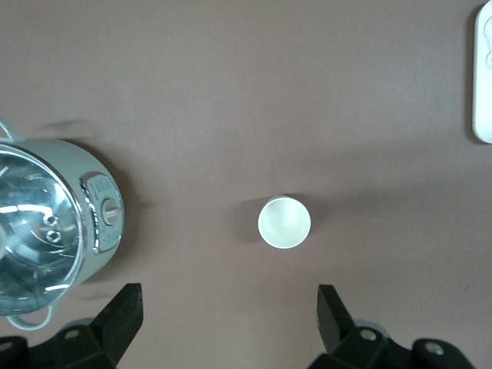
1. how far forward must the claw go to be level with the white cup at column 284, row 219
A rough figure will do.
14 inches
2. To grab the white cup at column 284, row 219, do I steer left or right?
right
